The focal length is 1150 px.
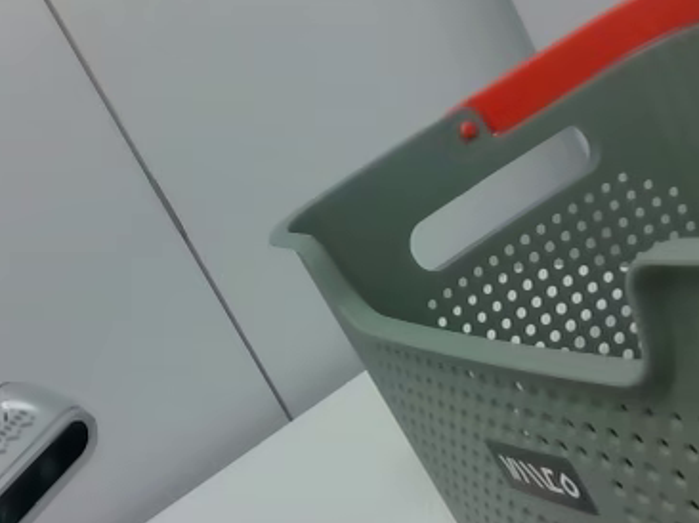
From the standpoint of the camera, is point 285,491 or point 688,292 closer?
point 688,292

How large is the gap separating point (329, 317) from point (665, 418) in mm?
633

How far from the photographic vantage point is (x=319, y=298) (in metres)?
0.933

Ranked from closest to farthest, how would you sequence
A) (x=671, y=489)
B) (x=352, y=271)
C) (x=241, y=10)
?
(x=671, y=489) < (x=352, y=271) < (x=241, y=10)

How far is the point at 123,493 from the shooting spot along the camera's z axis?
2.868ft

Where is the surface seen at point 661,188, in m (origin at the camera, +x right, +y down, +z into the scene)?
(0.157, -0.037, 0.601)

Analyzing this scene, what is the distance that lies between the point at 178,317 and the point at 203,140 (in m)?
0.139

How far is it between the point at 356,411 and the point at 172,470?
0.525 feet

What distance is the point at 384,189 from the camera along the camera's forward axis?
0.558 m

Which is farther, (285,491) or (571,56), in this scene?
(285,491)

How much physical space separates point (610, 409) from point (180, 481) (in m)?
0.615

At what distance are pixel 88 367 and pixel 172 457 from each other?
3.90 inches

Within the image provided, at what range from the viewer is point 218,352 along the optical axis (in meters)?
0.902

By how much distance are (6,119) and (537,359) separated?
1.914 ft

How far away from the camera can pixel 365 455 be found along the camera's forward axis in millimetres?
760

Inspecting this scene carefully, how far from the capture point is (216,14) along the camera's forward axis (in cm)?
88.4

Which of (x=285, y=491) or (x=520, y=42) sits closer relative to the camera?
(x=285, y=491)

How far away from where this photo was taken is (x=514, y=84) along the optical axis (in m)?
0.585

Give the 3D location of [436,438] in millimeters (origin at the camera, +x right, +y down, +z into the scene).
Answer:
(36, 73, 479)

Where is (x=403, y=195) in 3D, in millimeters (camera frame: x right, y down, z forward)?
(26, -32, 562)

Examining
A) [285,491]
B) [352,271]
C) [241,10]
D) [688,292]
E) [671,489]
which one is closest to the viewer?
[688,292]

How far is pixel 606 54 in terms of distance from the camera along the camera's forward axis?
23.16 inches

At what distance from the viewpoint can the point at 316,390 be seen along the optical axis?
0.938m
